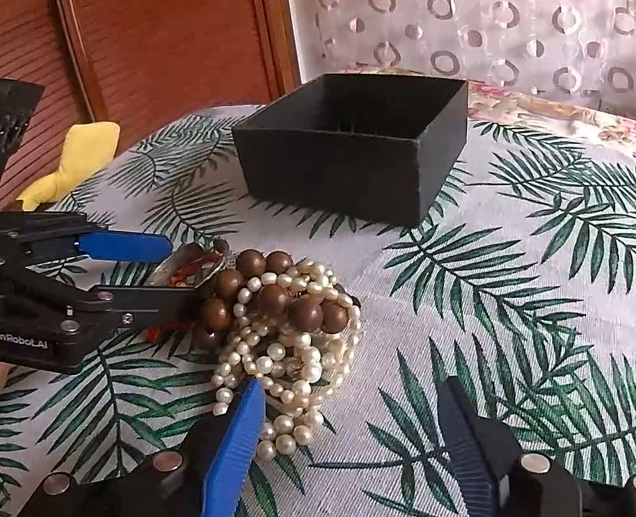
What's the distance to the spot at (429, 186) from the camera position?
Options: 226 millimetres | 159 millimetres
226 millimetres
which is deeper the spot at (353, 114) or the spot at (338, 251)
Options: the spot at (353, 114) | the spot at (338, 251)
the spot at (353, 114)
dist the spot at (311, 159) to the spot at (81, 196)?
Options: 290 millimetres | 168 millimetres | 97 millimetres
290 millimetres
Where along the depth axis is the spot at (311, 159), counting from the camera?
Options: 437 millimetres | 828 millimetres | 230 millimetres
230 millimetres
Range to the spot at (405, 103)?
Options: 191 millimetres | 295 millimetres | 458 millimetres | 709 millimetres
295 millimetres
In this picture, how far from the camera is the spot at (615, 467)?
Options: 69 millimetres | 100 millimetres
100 millimetres
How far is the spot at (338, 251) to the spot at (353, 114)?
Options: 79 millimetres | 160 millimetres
160 millimetres
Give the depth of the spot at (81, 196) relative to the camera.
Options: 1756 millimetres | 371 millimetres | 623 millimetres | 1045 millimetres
371 millimetres
